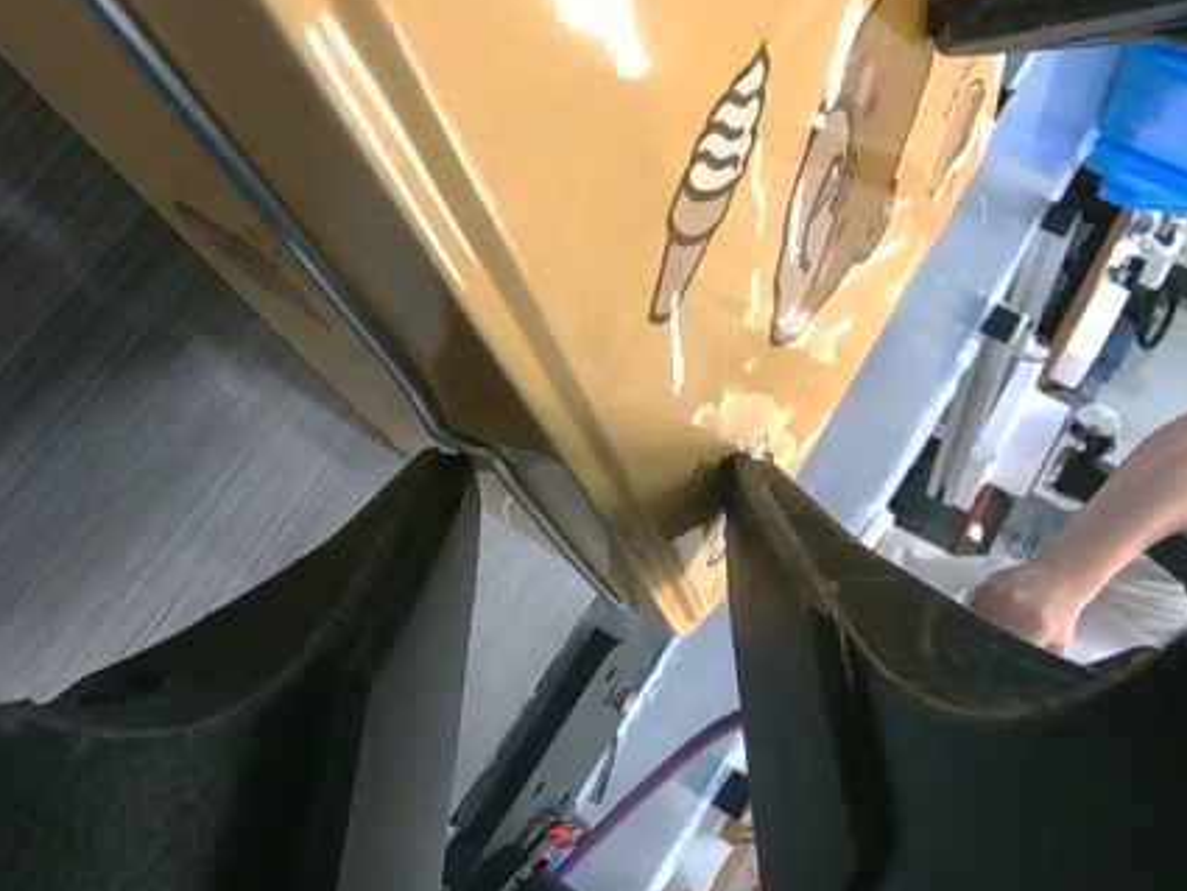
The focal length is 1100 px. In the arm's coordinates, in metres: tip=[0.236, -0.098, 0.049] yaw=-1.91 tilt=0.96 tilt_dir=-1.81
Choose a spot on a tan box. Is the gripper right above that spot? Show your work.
Tan box: at (495, 1)
Going straight down, the gripper lands at: (595, 475)
Offset right in the image ≈ -0.029 m
Offset up in the image ≈ 0.087 m
Image right, in the arm's axes = (cos(yaw), sin(yaw)) = (cos(-1.91), sin(-1.91)) = (-0.333, -0.943)
Image up, in the arm's axes = (-sin(yaw), cos(yaw)) = (0.943, -0.333)
Move = offset right × image right + offset up × image up = -0.029 × (-0.333, -0.943) + 0.087 × (0.943, -0.333) = (0.092, -0.002) m
Target = tip + move = (0.236, -0.098) + (0.092, -0.002) = (0.328, -0.100) m
Distance to move = √(0.092² + (-0.002)²) = 0.092 m
Lined up (within 0.02 m)? 0.092 ≥ 0.02, so no
